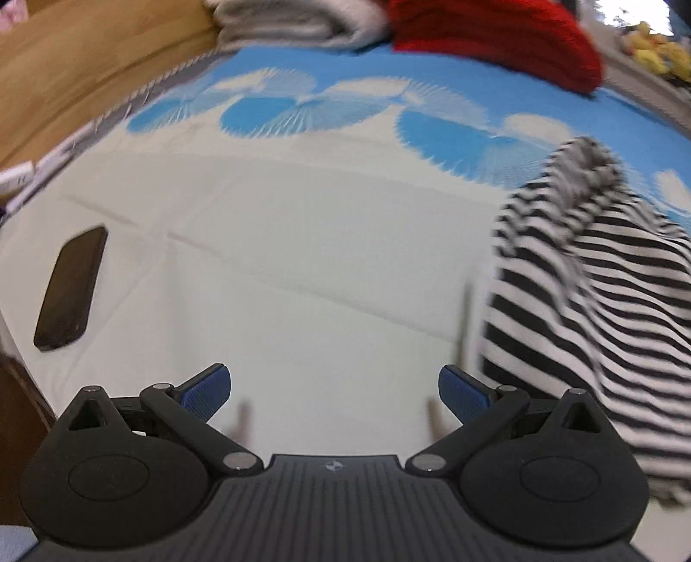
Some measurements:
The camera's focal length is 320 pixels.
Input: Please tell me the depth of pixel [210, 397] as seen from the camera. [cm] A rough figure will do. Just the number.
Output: 12
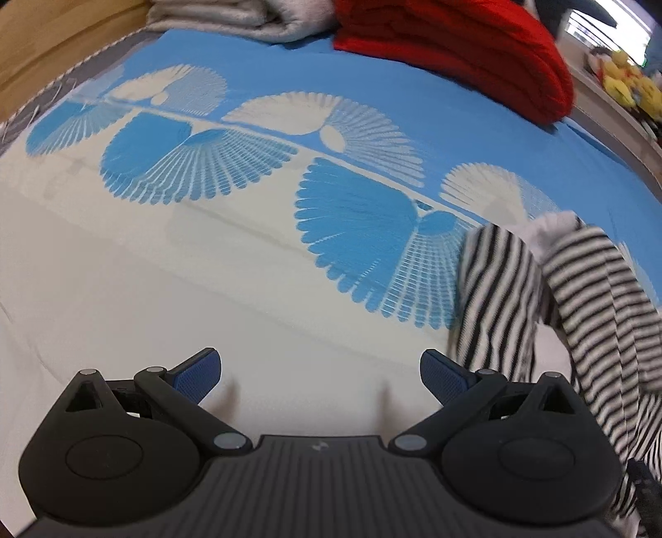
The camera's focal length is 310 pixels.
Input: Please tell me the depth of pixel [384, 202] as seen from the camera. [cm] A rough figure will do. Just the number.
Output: 33
